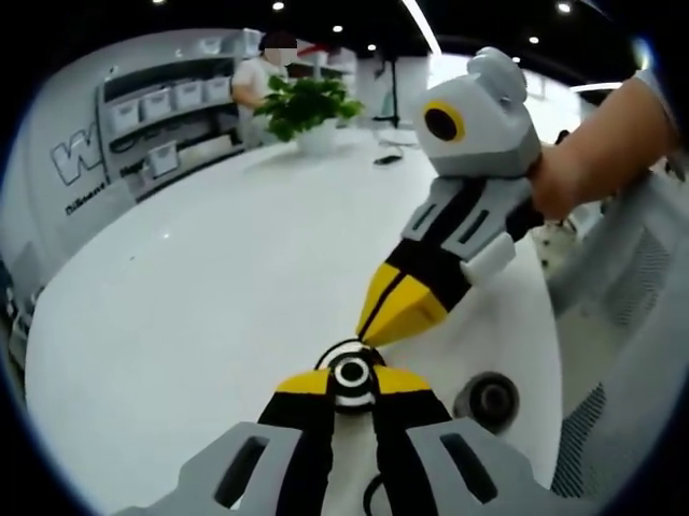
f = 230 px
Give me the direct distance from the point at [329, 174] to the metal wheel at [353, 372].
It comes to 47.0 centimeters.

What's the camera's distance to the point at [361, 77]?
The camera is 329.4 centimeters from the point at [361, 77].

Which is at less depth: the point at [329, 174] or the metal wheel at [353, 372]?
Closer: the metal wheel at [353, 372]

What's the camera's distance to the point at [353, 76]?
Close to 318.2 centimeters.

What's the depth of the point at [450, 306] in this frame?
Looks like 11.2 centimeters.

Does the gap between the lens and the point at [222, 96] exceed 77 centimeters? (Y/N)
Y

